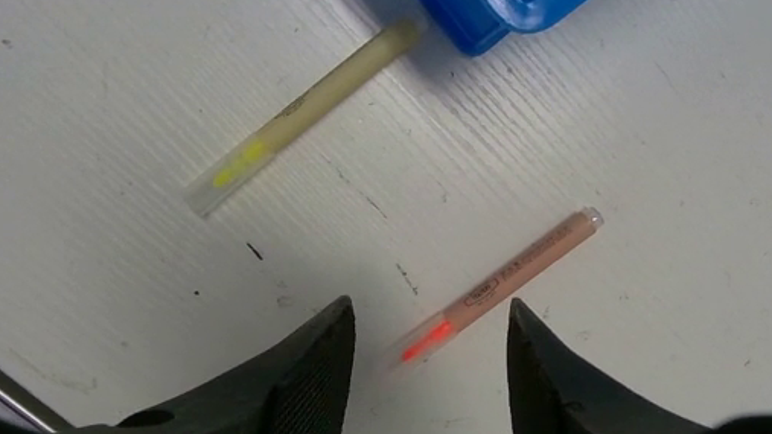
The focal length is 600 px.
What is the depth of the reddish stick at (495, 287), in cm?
26.6
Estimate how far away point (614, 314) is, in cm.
27.8
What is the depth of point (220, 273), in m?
0.248
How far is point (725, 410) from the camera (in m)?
0.296
